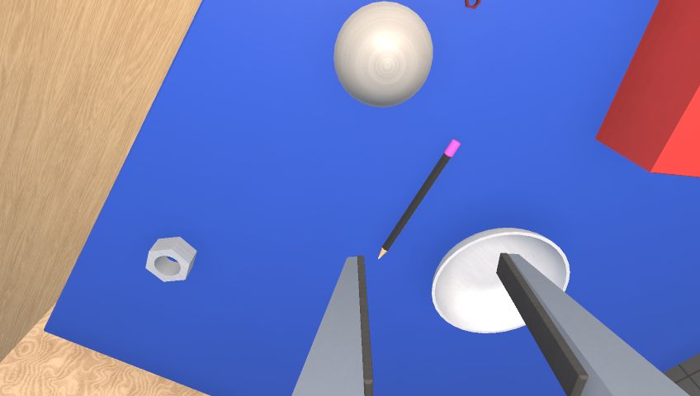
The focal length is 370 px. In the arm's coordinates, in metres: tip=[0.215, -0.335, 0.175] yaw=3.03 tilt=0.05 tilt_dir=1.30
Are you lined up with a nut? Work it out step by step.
Nut: pixel (474, 6)
Going straight down, the gripper lands at: (380, 94)
Gap right in the picture ≈ 0.070 m
Gap up in the picture ≈ 0.047 m
Picture right, in the arm's axes = (cos(yaw), sin(yaw)) = (cos(3.03), sin(3.03)) = (-0.994, 0.111)
Picture up, in the arm's axes = (-sin(yaw), cos(yaw)) = (-0.111, -0.994)
Move = gap right · picture right + gap up · picture up = 0.070 · (-0.994, 0.111) + 0.047 · (-0.111, -0.994) = (-0.075, -0.039) m
Target = tip + move = (0.215, -0.335) + (-0.075, -0.039) = (0.140, -0.374) m
Length of the move = √((-0.075)² + (-0.039)²) = 0.085 m
Lined up (within 0.02 m)? 0.085 ≥ 0.02, so no
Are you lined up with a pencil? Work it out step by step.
Pencil: pixel (420, 195)
Going straight down, the gripper lands at: (380, 94)
Gap right in the picture ≈ 0.044 m
Gap up in the picture ≈ -0.105 m
Picture right, in the arm's axes = (cos(yaw), sin(yaw)) = (cos(3.03), sin(3.03)) = (-0.994, 0.111)
Picture up, in the arm's axes = (-sin(yaw), cos(yaw)) = (-0.111, -0.994)
Move = gap right · picture right + gap up · picture up = 0.044 · (-0.994, 0.111) + (-0.105) · (-0.111, -0.994) = (-0.032, 0.109) m
Target = tip + move = (0.215, -0.335) + (-0.032, 0.109) = (0.183, -0.226) m
Length of the move = √((-0.032)² + 0.109²) = 0.114 m
Lined up (within 0.02 m)? 0.114 ≥ 0.02, so no
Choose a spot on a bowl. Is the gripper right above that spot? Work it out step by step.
Bowl: pixel (479, 284)
Going straight down, the gripper lands at: (380, 94)
Gap right in the picture ≈ 0.117 m
Gap up in the picture ≈ -0.217 m
Picture right, in the arm's axes = (cos(yaw), sin(yaw)) = (cos(3.03), sin(3.03)) = (-0.994, 0.111)
Picture up, in the arm's axes = (-sin(yaw), cos(yaw)) = (-0.111, -0.994)
Move = gap right · picture right + gap up · picture up = 0.117 · (-0.994, 0.111) + (-0.217) · (-0.111, -0.994) = (-0.092, 0.229) m
Target = tip + move = (0.215, -0.335) + (-0.092, 0.229) = (0.123, -0.106) m
Length of the move = √((-0.092)² + 0.229²) = 0.247 m
Lined up (within 0.02 m)? 0.247 ≥ 0.02, so no
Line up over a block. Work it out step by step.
Block: pixel (660, 95)
Going straight down, the gripper lands at: (380, 94)
Gap right in the picture ≈ 0.196 m
Gap up in the picture ≈ -0.008 m
Picture right, in the arm's axes = (cos(yaw), sin(yaw)) = (cos(3.03), sin(3.03)) = (-0.994, 0.111)
Picture up, in the arm's axes = (-sin(yaw), cos(yaw)) = (-0.111, -0.994)
Move = gap right · picture right + gap up · picture up = 0.196 · (-0.994, 0.111) + (-0.008) · (-0.111, -0.994) = (-0.194, 0.030) m
Target = tip + move = (0.215, -0.335) + (-0.194, 0.030) = (0.021, -0.305) m
Length of the move = √((-0.194)² + 0.030²) = 0.196 m
Lined up already (within 0.02 m)? 0.196 ≥ 0.02, so no
